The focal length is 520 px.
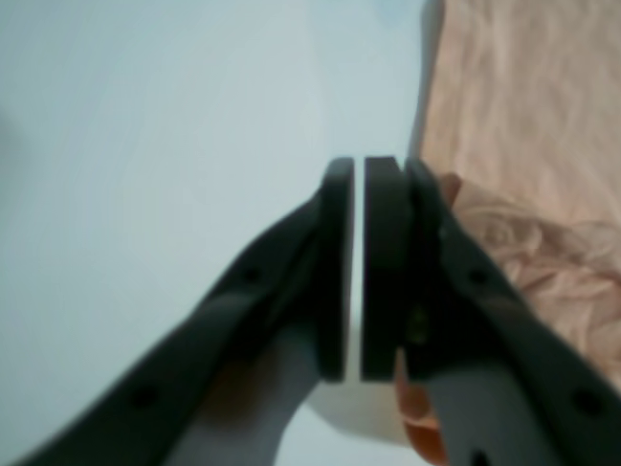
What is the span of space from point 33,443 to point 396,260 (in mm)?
141

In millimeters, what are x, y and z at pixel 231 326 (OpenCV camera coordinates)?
(-11, 13, 75)

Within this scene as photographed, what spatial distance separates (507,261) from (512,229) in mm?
14

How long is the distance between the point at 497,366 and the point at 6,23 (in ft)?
0.639

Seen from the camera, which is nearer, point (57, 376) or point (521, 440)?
point (521, 440)

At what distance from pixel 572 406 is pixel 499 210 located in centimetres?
16.3

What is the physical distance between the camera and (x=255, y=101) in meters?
0.200

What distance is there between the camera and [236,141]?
19.6cm

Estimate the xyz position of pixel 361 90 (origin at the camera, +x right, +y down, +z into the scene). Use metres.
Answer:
(0.021, -0.058, 0.210)

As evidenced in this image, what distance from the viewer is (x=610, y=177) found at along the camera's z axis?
0.231 m

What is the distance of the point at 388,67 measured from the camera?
0.700 ft

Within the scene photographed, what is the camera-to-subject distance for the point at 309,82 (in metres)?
0.206

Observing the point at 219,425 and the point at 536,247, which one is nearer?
the point at 219,425

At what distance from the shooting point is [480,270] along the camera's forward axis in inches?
3.34

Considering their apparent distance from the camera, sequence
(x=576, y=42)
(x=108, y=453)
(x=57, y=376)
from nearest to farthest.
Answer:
(x=108, y=453) → (x=57, y=376) → (x=576, y=42)

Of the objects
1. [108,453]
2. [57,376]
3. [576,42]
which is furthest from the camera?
[576,42]

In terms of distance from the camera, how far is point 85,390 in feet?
0.574

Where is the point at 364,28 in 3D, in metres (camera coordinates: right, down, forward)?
(0.023, -0.085, 0.214)

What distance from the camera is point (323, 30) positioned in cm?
21.1

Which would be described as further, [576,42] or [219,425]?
[576,42]

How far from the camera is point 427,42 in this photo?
0.218 metres

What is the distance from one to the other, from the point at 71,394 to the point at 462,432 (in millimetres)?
136

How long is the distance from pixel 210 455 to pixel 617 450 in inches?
1.89
